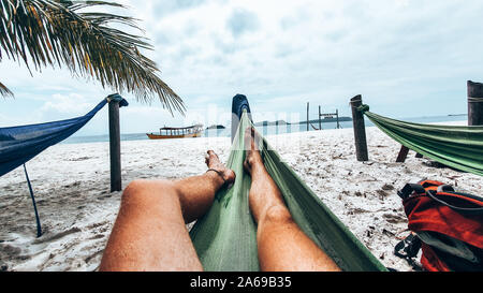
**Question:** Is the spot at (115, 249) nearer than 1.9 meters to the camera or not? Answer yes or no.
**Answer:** Yes.

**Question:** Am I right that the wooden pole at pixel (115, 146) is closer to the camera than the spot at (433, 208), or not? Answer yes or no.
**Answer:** No.

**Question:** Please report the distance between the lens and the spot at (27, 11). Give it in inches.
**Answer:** 105.7 inches.

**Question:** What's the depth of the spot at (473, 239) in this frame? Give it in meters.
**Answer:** 1.492 meters.

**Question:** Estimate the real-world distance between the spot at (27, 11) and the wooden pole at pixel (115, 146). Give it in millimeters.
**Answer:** 1870 millimeters.

